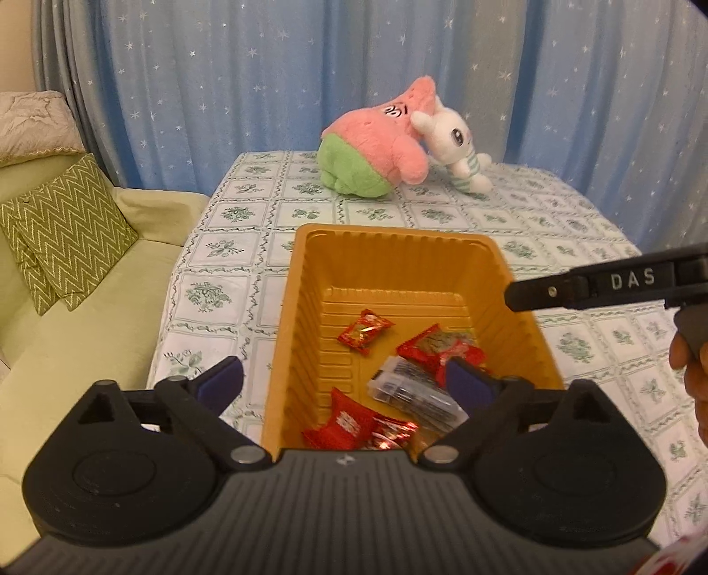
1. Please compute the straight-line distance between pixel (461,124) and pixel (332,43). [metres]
0.48 m
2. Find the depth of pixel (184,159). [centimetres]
98 cm
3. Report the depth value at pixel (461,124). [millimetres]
500 mm
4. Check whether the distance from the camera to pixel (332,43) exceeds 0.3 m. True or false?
true
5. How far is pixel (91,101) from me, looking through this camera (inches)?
30 in
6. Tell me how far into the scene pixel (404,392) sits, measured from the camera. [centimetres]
24 cm
